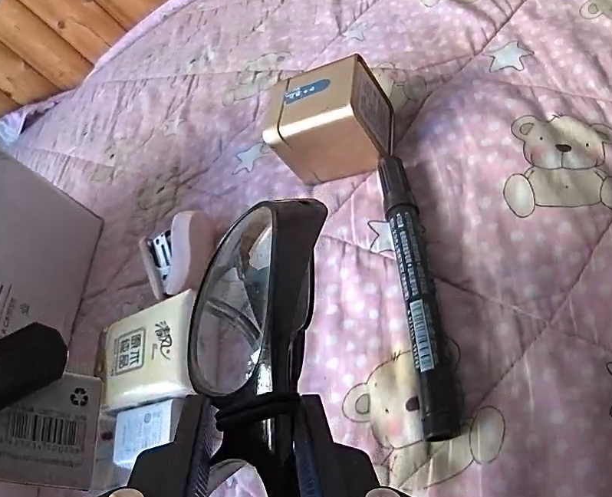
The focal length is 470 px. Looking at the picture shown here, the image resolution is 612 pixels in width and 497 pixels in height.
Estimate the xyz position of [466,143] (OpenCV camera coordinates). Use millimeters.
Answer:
(80, -52, 220)

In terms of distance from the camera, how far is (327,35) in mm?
344

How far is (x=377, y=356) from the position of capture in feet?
0.618

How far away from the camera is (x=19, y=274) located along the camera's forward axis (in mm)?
286

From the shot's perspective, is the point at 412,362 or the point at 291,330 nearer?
the point at 291,330

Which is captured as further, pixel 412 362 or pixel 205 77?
pixel 205 77

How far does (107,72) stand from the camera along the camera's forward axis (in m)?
0.621

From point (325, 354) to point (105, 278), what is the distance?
205mm

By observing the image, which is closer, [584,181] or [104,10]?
[584,181]

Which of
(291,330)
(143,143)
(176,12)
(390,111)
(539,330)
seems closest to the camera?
(291,330)

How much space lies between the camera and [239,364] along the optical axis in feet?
0.394

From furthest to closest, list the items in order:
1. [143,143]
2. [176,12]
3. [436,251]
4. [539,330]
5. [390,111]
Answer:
[176,12] → [143,143] → [390,111] → [436,251] → [539,330]

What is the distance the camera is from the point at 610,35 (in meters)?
0.204

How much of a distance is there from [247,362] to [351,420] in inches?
3.09

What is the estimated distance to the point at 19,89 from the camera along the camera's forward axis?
2.291 ft

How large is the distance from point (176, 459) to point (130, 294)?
0.761 ft

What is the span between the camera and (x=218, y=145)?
336 mm

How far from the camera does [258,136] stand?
317mm

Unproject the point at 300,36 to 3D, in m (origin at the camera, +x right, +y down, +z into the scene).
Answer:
(-0.001, -0.176, 0.365)

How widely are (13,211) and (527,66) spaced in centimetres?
34.5

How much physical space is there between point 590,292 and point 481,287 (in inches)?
1.80

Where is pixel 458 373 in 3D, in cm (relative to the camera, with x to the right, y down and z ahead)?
(5.8, 4.6, 16.7)

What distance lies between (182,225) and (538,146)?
0.197 m
